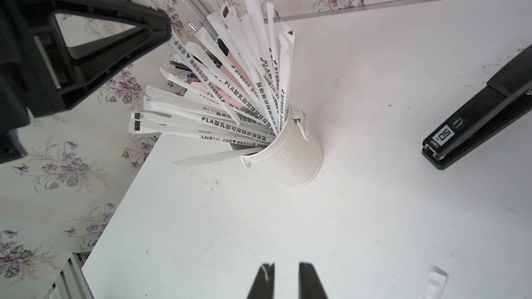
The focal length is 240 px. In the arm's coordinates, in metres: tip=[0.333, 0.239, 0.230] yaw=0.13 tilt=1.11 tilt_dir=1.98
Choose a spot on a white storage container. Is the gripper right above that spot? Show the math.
White storage container: pixel (288, 153)
Going straight down, the gripper lands at: (383, 295)
Gap right in the picture ≈ -0.067 m
Gap up in the picture ≈ 0.137 m
Picture right, in the arm's axes = (cos(yaw), sin(yaw)) = (cos(0.13), sin(0.13)) = (0.992, 0.130)
Picture up, in the arm's axes = (-sin(yaw), cos(yaw)) = (-0.130, 0.992)
Move = gap right × picture right + gap up × picture up = -0.067 × (0.992, 0.130) + 0.137 × (-0.130, 0.992) = (-0.084, 0.127) m
Goal = tip + move = (0.333, 0.239) + (-0.084, 0.127) = (0.249, 0.366) m
Length of the move = √((-0.084)² + 0.127²) = 0.152 m
Lined up (within 0.02 m)? 0.152 ≥ 0.02, so no
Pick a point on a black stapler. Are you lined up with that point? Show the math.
Black stapler: pixel (492, 101)
Going straight down, the gripper lands at: (383, 295)
Gap right in the picture ≈ 0.149 m
Gap up in the picture ≈ 0.157 m
Picture right, in the arm's axes = (cos(yaw), sin(yaw)) = (cos(0.13), sin(0.13)) = (0.992, 0.130)
Picture up, in the arm's axes = (-sin(yaw), cos(yaw)) = (-0.130, 0.992)
Move = gap right × picture right + gap up × picture up = 0.149 × (0.992, 0.130) + 0.157 × (-0.130, 0.992) = (0.127, 0.175) m
Goal = tip + move = (0.333, 0.239) + (0.127, 0.175) = (0.460, 0.414) m
Length of the move = √(0.127² + 0.175²) = 0.216 m
Lined up (within 0.02 m)? 0.216 ≥ 0.02, so no
